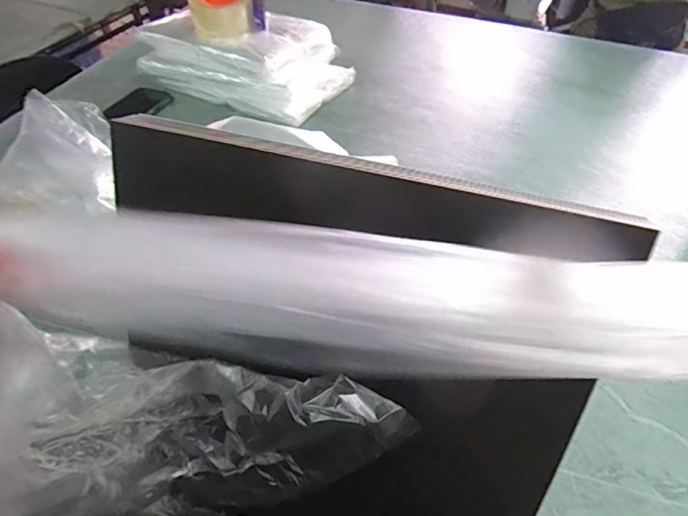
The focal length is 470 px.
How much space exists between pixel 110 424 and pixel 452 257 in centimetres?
32.7

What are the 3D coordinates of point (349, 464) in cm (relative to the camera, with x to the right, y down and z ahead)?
(0.5, 18.8, 43.0)

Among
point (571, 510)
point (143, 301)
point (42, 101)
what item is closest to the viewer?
point (143, 301)

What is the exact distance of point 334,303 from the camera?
0.226 m

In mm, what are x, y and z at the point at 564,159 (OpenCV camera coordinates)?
(417, -186, 869)

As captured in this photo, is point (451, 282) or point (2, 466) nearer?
point (451, 282)

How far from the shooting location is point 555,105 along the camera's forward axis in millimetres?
988

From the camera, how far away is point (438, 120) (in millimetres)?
922

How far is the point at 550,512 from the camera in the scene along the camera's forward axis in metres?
0.425

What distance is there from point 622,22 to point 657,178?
1.078 metres

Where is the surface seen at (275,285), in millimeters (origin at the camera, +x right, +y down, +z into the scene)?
(-32, 13, 227)

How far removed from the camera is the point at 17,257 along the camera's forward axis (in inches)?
9.84

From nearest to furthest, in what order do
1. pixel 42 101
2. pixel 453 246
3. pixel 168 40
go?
pixel 453 246
pixel 42 101
pixel 168 40

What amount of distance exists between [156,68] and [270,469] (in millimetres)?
854

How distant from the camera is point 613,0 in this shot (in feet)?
5.213

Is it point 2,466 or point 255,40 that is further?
point 255,40

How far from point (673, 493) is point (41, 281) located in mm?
557

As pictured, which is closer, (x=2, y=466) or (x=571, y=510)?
(x=2, y=466)

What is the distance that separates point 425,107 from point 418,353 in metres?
0.827

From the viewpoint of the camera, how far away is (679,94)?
110.6cm

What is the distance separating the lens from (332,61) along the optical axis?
1.036m

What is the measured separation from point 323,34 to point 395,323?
3.090ft

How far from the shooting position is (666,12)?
147.2cm
